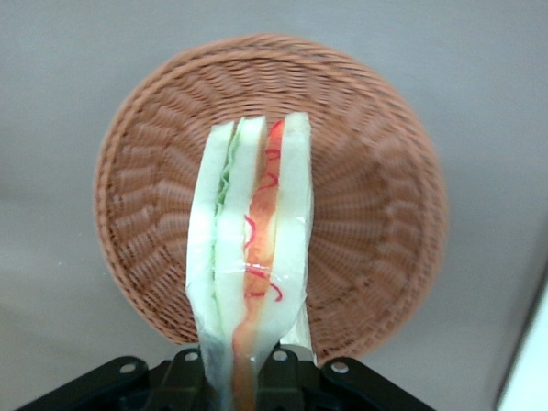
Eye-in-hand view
Operator: distance from camera to the sandwich at pixel (253,262), in cm?
Robot: 12.9 cm
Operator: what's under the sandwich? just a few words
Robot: a round brown basket
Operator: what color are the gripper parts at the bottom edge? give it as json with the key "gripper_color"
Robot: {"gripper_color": "black"}
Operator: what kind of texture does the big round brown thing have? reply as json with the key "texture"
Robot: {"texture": "woven"}
Operator: Camera-to-tray at pixel (540,373) range, in cm?
Robot: 35.0 cm
Operator: How far does the spot at pixel (22,380) lie from the point of view of this shot, in cm?
Robot: 44.9 cm
